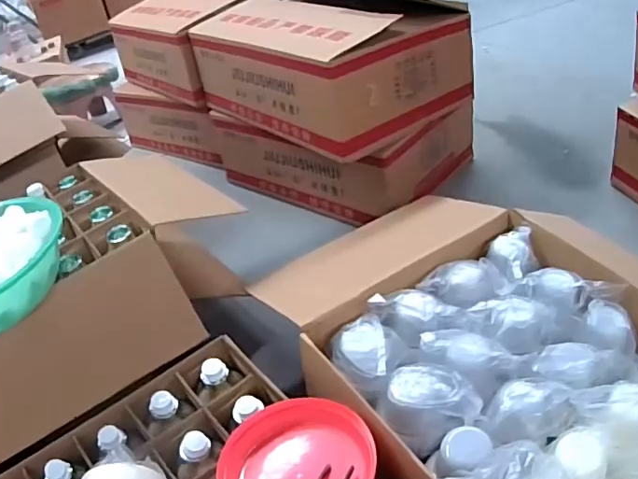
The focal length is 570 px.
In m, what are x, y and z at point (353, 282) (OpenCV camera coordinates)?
(0.063, 0.077, 1.043)

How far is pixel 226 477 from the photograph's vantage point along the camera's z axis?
786 millimetres

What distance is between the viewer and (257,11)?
5.434ft

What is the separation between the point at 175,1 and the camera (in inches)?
82.56

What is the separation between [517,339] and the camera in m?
0.94

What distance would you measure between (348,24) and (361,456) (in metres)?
1.03

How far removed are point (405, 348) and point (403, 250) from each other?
22.9 cm

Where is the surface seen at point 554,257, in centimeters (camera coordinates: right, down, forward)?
(50.4, 2.6, 114.4)

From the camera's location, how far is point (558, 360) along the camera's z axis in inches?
34.16

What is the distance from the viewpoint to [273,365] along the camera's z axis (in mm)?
1214

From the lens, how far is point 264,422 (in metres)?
0.84

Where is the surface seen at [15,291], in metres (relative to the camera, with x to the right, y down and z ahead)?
(-0.487, 0.077, 0.829)

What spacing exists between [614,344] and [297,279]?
623 mm

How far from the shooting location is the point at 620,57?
2.69m

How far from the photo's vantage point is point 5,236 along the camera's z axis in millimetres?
959

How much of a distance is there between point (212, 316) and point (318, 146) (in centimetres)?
52.6
